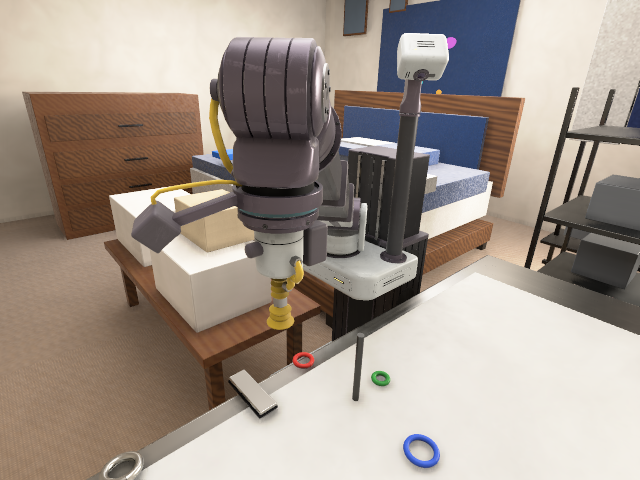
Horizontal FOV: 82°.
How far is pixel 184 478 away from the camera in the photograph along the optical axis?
67.9cm

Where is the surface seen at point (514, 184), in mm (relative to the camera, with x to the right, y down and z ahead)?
(2232, -637, 4246)

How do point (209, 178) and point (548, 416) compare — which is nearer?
point (548, 416)

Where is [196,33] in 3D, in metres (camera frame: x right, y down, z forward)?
(-1.533, -2.563, 4.593)

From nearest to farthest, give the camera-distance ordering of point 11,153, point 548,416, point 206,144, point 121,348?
point 548,416 < point 121,348 < point 11,153 < point 206,144

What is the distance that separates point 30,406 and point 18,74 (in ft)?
11.335

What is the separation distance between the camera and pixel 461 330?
3.665 feet

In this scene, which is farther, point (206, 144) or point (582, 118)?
point (206, 144)

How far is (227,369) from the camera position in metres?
1.998

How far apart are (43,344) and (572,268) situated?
3048 millimetres

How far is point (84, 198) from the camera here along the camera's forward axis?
11.487 feet

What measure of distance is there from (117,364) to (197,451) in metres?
1.565

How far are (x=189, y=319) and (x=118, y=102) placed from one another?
2.818m

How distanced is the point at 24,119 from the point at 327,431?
179.19 inches

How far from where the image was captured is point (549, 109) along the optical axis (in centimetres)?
381.3

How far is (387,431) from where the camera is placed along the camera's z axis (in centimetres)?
78.3

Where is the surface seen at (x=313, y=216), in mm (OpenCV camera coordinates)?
(-5, -18, 281)

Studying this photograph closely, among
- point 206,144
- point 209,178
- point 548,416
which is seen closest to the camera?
point 548,416

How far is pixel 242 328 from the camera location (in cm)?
159.2

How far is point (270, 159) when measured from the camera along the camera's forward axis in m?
0.256

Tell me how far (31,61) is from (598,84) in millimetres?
4864

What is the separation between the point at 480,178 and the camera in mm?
3129
